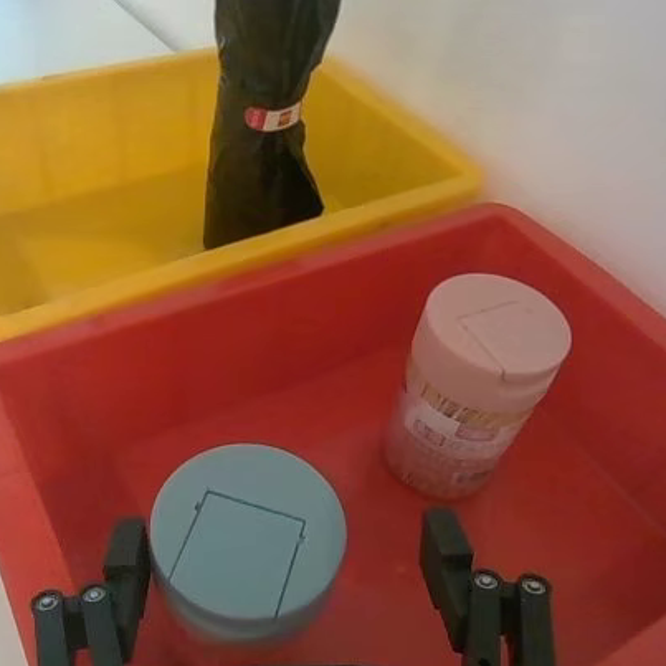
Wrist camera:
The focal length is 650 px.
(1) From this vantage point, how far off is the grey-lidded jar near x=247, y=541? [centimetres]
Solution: The camera is 16.6 cm from the grey-lidded jar near x=247, y=541.
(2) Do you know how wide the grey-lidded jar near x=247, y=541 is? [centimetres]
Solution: 5.0 cm or so.
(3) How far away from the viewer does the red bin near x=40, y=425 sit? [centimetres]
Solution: 23.5 cm from the camera.
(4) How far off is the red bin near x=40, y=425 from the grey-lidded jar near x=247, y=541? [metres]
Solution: Around 0.106 m, point to point.
